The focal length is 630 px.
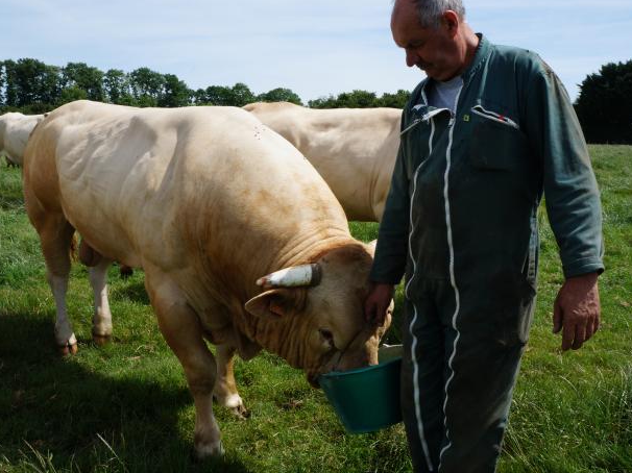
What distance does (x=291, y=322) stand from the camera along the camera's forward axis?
379 centimetres

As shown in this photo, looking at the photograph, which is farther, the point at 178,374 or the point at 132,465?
the point at 178,374

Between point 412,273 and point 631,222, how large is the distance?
32.9 feet

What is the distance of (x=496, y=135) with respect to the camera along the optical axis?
2.73m

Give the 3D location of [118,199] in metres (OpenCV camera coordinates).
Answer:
(-1.53, -0.29, 4.90)

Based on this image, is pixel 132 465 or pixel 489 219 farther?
pixel 132 465

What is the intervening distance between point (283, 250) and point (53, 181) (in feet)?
10.5

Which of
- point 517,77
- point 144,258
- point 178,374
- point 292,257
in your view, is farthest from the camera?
point 178,374

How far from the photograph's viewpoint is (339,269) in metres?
3.60

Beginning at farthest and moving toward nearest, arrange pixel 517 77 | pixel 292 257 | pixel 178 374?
pixel 178 374 > pixel 292 257 > pixel 517 77

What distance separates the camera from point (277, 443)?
15.0 feet

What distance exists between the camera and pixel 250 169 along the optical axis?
13.7ft

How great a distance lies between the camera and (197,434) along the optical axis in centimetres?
441

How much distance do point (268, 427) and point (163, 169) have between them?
210 cm

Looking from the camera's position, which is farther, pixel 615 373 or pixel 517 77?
pixel 615 373

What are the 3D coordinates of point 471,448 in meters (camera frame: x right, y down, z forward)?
(0.72, 0.98, 2.93)

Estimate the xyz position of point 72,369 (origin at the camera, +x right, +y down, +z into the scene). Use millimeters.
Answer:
(-2210, 1207, 5718)

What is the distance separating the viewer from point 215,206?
4.12m

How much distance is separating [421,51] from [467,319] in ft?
4.03

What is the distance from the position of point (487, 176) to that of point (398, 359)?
113cm

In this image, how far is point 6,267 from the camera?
8.24 meters

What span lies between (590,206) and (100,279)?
527 cm

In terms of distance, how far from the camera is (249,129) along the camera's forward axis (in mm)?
4536
